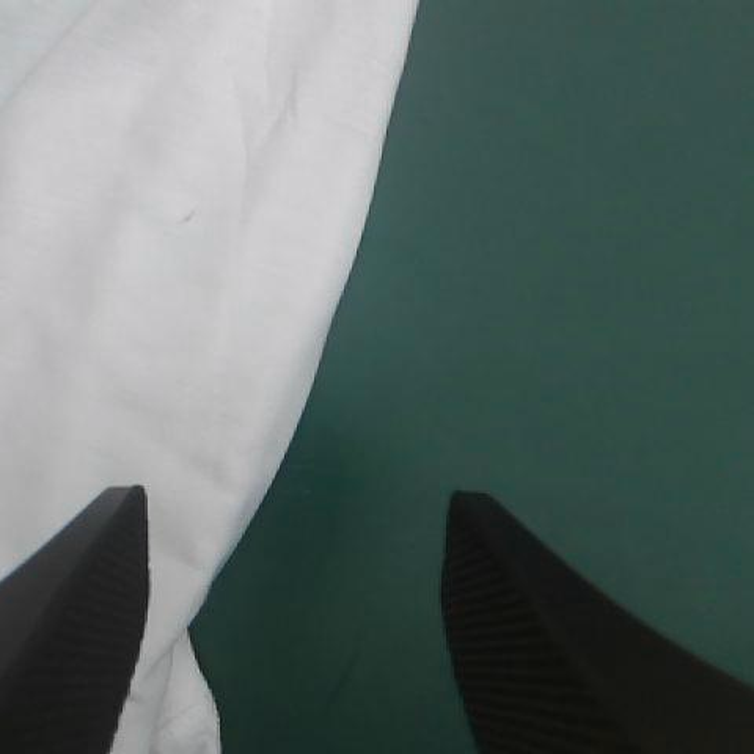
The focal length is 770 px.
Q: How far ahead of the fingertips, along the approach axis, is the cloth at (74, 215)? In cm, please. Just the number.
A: 16.7
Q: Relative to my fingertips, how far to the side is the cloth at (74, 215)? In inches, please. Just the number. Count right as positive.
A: -3.0
